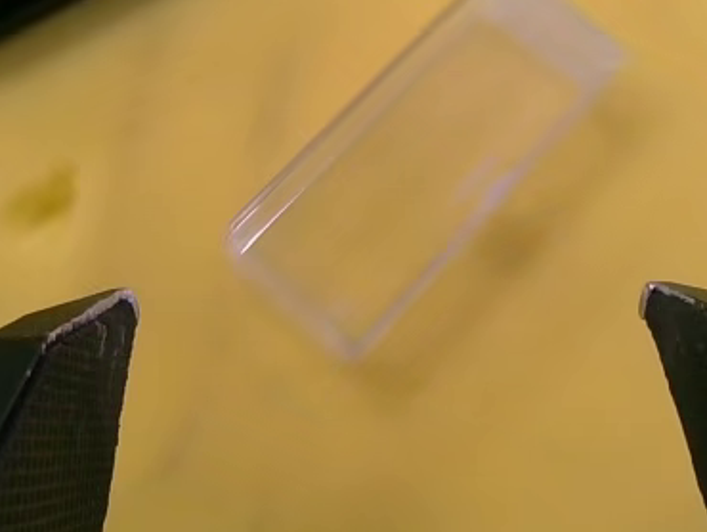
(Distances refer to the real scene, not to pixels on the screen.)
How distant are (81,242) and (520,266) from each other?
9.7cm

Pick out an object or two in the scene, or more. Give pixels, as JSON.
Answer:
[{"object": "clear cover", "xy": [421, 159]}]

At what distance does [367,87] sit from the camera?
178 mm

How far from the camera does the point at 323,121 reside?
6.92 inches

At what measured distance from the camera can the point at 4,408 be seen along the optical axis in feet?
0.211

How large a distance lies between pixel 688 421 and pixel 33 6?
16.6 centimetres

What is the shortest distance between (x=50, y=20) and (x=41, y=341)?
0.451 ft

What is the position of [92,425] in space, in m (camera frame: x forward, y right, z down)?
(0.084, -0.030, 0.018)

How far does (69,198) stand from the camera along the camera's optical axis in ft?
0.558

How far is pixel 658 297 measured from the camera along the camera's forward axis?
0.336 feet

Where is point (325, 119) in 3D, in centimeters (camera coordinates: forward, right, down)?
(17.6, -0.7, -3.5)

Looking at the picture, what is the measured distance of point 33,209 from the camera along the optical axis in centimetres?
16.9

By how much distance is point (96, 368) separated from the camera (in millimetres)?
86

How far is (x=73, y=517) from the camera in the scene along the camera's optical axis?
3.02 inches
